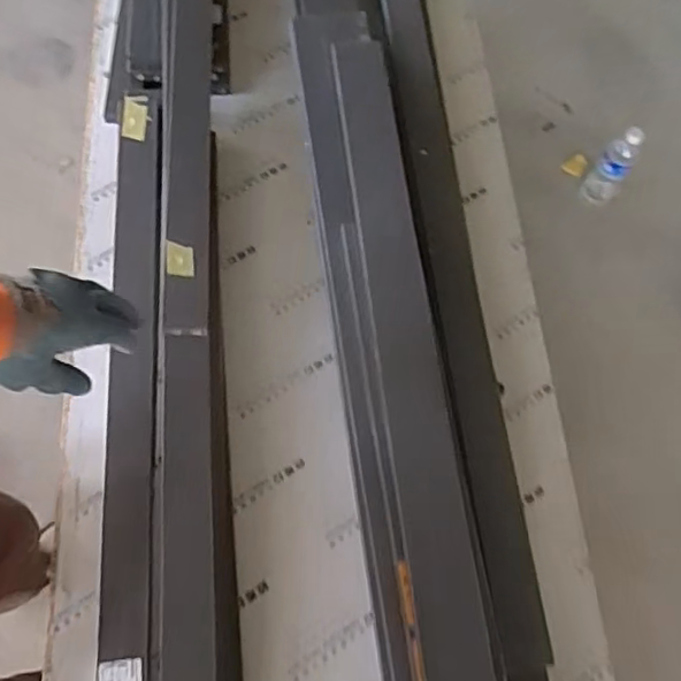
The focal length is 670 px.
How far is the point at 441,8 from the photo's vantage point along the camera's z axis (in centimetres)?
115.8

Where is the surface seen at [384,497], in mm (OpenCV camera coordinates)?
(43, 152, 654)

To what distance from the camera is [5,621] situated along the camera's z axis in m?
1.197

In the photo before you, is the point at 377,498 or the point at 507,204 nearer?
the point at 377,498

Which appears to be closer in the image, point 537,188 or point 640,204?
point 537,188

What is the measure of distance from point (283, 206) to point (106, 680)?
0.602 metres

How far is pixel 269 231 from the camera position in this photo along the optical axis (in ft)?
2.984

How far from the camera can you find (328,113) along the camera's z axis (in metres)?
0.812

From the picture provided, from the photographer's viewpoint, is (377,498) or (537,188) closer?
(377,498)

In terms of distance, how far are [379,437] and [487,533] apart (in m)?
0.193

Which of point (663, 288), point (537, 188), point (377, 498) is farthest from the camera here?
point (663, 288)

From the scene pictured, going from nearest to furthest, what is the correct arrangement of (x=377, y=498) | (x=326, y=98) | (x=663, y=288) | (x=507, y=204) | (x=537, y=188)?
(x=377, y=498) < (x=326, y=98) < (x=507, y=204) < (x=537, y=188) < (x=663, y=288)

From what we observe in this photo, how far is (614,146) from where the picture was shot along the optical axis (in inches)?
57.39

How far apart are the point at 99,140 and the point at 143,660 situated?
2.188 feet

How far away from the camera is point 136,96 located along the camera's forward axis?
91.2cm

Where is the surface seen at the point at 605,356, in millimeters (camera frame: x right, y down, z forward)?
(743, 44, 1890)

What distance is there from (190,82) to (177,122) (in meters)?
0.063

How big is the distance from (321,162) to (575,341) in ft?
4.431

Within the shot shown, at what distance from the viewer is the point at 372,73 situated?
814mm

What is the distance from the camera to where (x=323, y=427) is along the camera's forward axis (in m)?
0.806

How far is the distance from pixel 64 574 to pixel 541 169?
4.720 feet

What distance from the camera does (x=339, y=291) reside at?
75.6cm

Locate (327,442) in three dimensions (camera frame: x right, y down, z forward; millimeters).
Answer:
(-16, 121, 799)
